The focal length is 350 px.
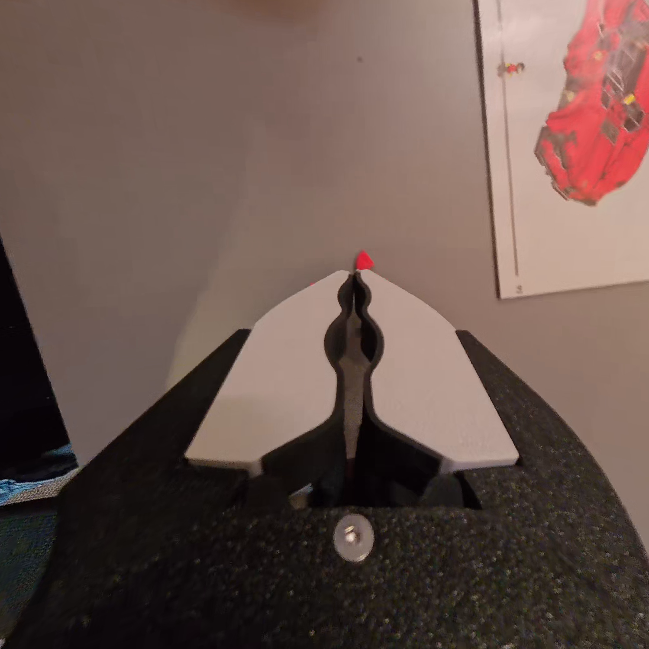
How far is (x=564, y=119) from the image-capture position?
4.98 inches

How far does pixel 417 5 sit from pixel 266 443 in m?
0.165

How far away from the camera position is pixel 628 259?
13.5cm

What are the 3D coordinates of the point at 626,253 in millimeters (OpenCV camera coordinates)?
(131, -30, 135)

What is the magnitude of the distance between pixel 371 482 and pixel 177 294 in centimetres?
12.6

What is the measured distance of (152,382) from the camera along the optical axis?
0.576 feet

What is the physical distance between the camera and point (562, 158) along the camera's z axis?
0.130 meters

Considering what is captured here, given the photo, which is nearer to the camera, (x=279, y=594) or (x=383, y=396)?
(x=279, y=594)

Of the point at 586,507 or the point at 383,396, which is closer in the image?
the point at 586,507

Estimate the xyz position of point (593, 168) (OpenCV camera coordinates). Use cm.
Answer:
(11.3, -6.5, 12.9)

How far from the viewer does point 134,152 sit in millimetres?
152

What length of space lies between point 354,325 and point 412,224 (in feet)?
0.170

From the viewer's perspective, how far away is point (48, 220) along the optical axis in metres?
0.164

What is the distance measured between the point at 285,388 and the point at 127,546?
3.6 cm

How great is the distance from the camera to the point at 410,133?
13.6 centimetres

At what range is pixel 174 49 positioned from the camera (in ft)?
0.462

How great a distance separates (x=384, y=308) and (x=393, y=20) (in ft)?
0.390

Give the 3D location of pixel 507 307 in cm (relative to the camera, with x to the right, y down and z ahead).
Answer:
(8.3, -0.7, 14.7)

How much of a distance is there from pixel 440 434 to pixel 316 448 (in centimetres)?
2.5

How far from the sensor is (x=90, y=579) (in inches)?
2.19
